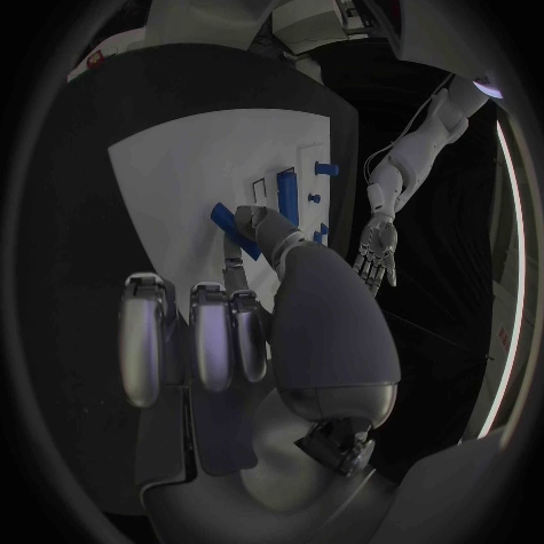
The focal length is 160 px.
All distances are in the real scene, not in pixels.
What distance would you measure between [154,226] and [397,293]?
1.07m

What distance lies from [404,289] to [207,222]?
1040mm

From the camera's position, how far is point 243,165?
151 millimetres

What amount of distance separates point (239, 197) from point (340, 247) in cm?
52.4

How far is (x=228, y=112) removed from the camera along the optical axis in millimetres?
120

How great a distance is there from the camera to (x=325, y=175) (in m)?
0.31

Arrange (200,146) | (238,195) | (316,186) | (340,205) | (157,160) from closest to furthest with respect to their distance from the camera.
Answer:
(157,160) < (200,146) < (238,195) < (316,186) < (340,205)

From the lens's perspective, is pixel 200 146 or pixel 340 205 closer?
pixel 200 146

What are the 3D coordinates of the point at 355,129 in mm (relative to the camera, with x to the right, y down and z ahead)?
(336, -451, 462)

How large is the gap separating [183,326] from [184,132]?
0.15 m

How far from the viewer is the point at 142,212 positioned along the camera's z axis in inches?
3.47

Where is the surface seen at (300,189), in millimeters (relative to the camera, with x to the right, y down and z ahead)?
(49, -111, 243)

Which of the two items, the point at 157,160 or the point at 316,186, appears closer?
the point at 157,160

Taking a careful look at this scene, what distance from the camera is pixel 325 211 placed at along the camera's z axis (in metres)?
0.36

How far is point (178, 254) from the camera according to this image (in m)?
0.12

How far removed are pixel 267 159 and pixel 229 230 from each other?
101 millimetres

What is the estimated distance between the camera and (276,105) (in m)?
0.16

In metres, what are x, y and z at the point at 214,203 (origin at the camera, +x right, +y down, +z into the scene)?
(-0.055, -0.053, 0.137)

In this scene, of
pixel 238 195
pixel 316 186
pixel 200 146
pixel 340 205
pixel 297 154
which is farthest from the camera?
pixel 340 205

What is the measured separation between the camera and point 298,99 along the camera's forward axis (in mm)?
188

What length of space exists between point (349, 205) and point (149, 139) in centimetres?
65.9

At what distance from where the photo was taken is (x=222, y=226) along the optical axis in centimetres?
12.7
